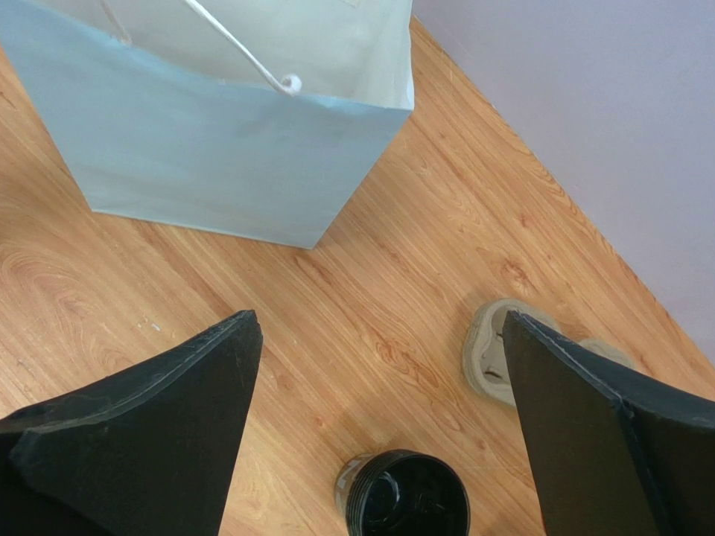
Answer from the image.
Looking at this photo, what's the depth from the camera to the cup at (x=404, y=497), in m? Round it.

About 0.43 meters

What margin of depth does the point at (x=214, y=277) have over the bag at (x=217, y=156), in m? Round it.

About 0.15 meters

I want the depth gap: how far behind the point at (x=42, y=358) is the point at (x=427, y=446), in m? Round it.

About 0.08 meters

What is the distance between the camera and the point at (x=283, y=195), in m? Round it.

About 0.38 meters

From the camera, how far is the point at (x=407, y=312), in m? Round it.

About 0.53 meters

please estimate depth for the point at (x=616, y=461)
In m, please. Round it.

About 0.08 meters

